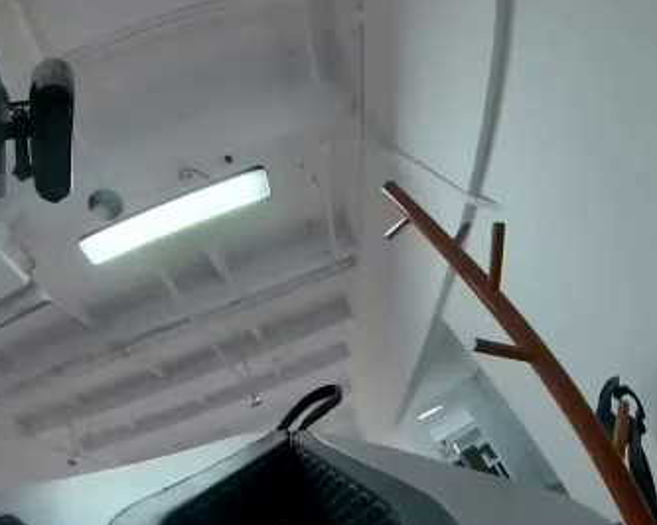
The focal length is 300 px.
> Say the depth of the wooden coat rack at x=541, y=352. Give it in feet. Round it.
1ft.
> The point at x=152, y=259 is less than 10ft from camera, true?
Yep.
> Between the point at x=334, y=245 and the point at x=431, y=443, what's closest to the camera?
The point at x=334, y=245.
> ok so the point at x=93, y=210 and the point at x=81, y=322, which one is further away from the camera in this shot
The point at x=81, y=322.
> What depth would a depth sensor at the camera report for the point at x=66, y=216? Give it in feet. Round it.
5ft.
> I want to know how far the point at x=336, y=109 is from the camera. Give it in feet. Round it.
6ft.
